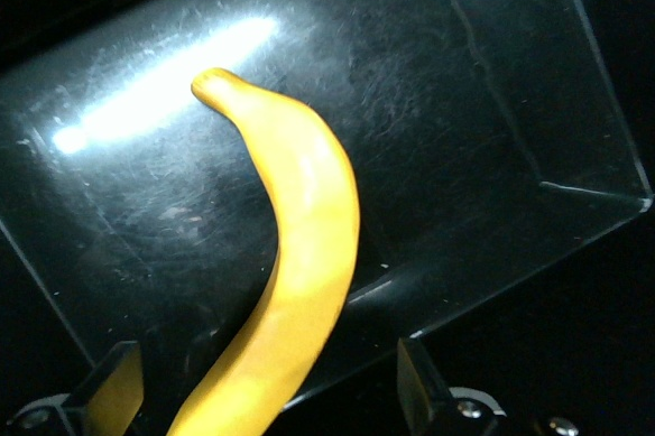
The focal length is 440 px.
> Is the banana less than 3 cm away from the gripper tips or not? Answer yes or no.
no
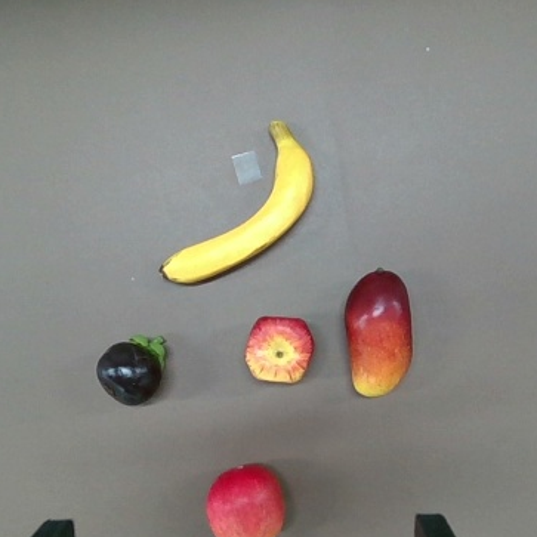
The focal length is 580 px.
> Is the red fruit at x=246, y=497 less than 86 cm away from the gripper tips or not? Answer yes or no.
yes
